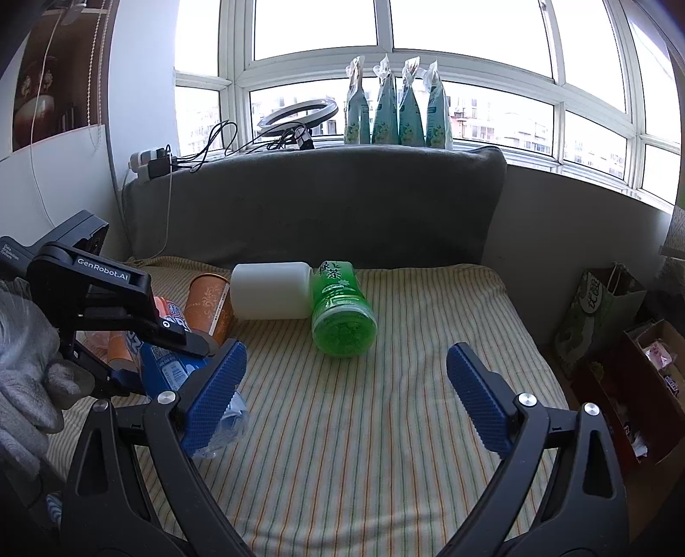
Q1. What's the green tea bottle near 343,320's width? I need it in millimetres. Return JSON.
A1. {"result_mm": 58}

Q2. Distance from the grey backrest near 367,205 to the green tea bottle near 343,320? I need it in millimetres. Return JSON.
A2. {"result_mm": 242}

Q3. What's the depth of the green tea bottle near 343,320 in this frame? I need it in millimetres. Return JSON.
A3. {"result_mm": 249}

